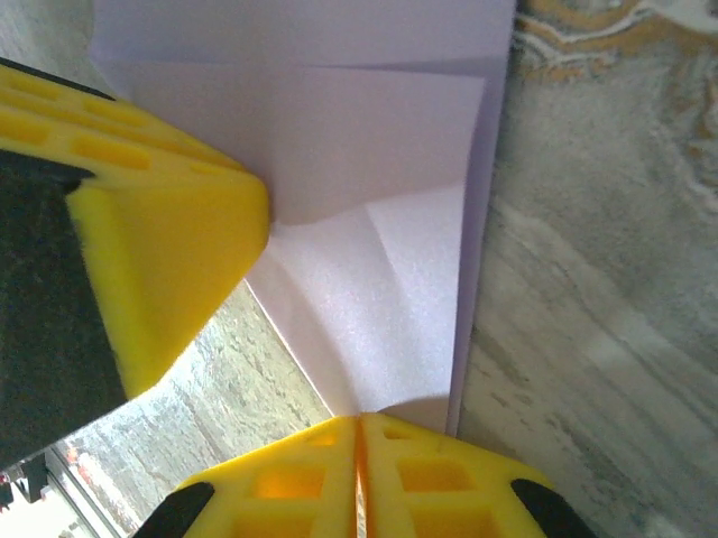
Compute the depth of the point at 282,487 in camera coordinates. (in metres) The camera is 0.071 m from the point at 282,487.
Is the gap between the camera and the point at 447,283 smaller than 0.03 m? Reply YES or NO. NO
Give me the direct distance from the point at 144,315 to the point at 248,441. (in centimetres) Looks like 7.1 cm.
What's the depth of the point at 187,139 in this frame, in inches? Around 3.5 in.
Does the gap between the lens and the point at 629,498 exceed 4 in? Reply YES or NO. NO
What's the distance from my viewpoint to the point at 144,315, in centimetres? I'd estimate 6.4 cm.
